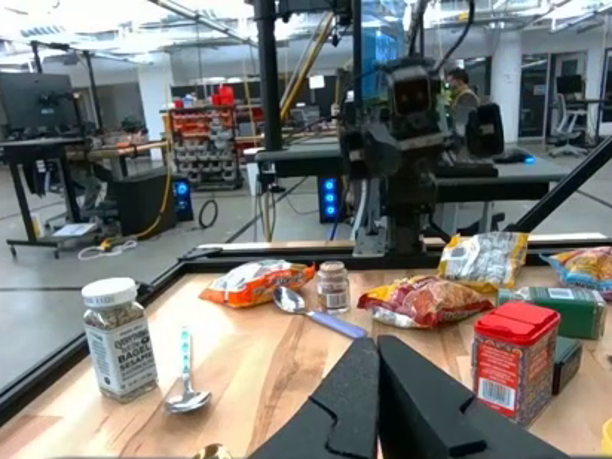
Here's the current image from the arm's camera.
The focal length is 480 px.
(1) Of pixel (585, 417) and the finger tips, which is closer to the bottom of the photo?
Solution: Pixel (585, 417) is nearer the bottom of the photo than the finger tips.
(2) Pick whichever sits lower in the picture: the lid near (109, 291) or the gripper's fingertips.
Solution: The gripper's fingertips are lower in the picture.
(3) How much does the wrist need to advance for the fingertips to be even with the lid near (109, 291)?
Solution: About 29.6 centimetres.
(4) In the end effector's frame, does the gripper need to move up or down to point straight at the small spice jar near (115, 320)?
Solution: You'd move down.
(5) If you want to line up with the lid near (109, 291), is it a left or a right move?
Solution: Left for the lid near (109, 291).
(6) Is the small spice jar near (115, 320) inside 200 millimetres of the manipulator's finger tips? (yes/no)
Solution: No.
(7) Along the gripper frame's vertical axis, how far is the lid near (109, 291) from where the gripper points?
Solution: The gripper should go 10.6 centimetres down.
